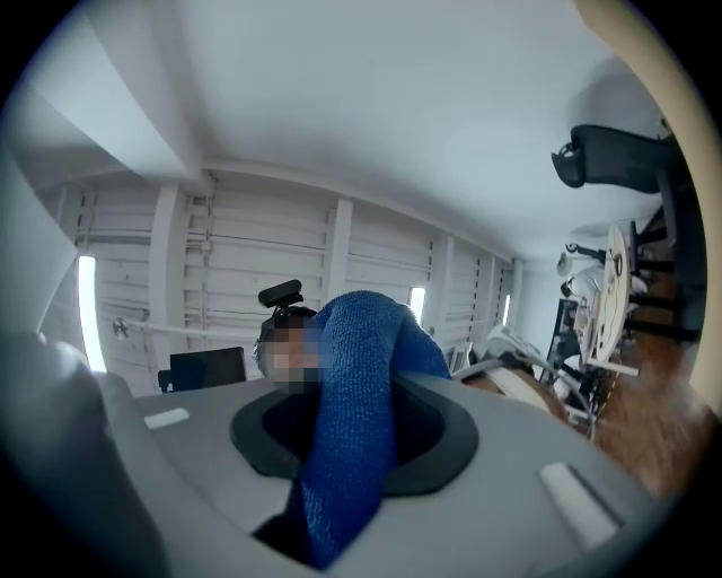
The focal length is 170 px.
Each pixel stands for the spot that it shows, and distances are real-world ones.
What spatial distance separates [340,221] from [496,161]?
135.2 centimetres

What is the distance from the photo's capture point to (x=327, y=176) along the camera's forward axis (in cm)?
132.9

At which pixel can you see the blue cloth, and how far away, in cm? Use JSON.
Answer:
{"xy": [354, 384], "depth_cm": 7.1}

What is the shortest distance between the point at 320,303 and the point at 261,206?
118.6 centimetres

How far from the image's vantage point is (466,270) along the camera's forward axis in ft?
9.496

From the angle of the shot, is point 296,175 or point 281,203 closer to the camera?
point 296,175

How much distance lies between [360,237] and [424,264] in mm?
1115

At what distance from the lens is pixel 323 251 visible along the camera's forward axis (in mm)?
1812

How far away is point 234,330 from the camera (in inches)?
58.01

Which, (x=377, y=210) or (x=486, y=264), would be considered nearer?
(x=377, y=210)

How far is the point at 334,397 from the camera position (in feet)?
0.228

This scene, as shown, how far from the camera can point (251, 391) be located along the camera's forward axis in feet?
0.197

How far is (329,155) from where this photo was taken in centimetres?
104.4

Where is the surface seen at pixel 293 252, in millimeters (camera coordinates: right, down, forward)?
(-677, -335, 1679)

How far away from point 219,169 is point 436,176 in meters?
1.716

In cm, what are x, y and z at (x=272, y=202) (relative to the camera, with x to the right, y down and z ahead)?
(-87.0, -82.3, 150.0)

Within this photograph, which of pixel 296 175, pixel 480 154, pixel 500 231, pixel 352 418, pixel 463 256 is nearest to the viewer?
pixel 352 418

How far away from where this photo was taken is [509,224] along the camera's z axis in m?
1.662
